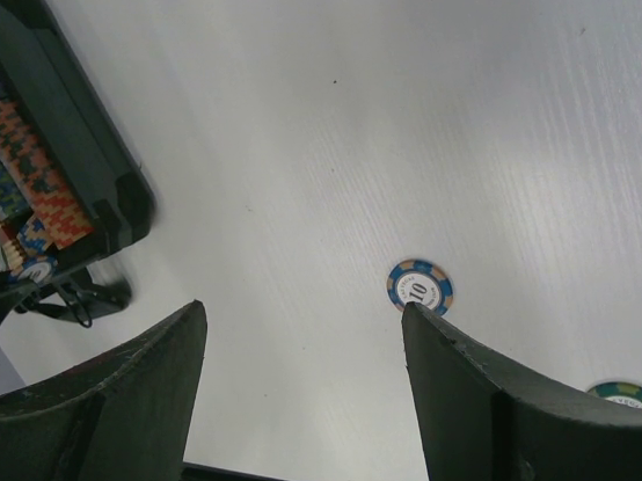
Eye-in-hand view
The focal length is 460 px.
the surface at x=555, y=180 vs the surface at x=182, y=431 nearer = the surface at x=182, y=431
the surface at x=613, y=34 camera distance = 178 mm
farther from lens, the surface at x=289, y=34 or the surface at x=12, y=110 = the surface at x=12, y=110
nearer of the surface at x=326, y=393 and the surface at x=583, y=352 = the surface at x=583, y=352
distance the surface at x=583, y=352 to the surface at x=182, y=431 = 213 mm
point-to-point distance the surface at x=326, y=393–the surface at x=12, y=110 = 301 mm
the surface at x=289, y=34 to the surface at x=555, y=180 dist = 154 mm
